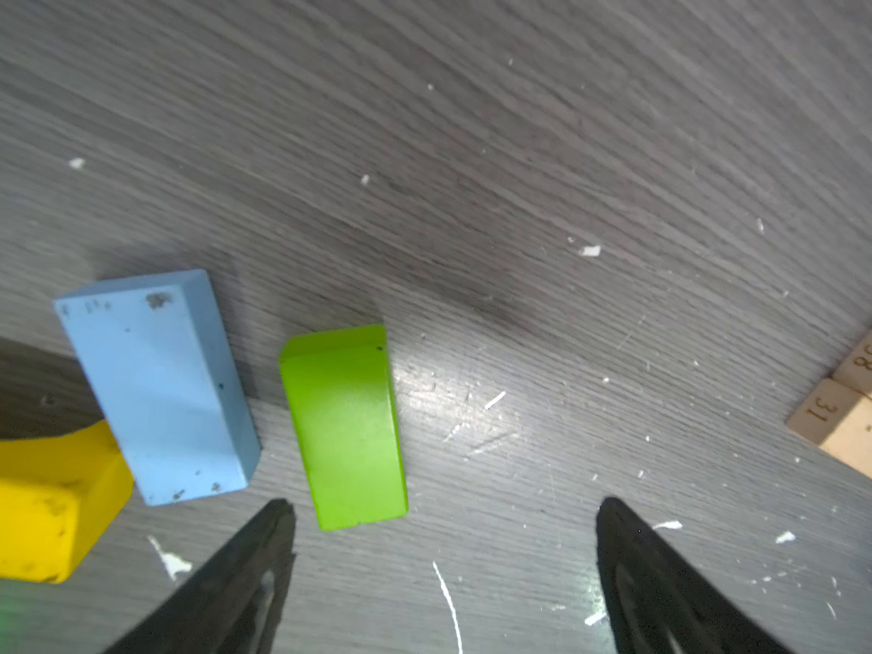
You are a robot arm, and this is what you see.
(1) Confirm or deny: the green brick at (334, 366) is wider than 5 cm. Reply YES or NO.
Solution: NO
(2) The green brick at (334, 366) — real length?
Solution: 6 cm
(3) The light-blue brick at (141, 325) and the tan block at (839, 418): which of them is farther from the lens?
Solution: the tan block
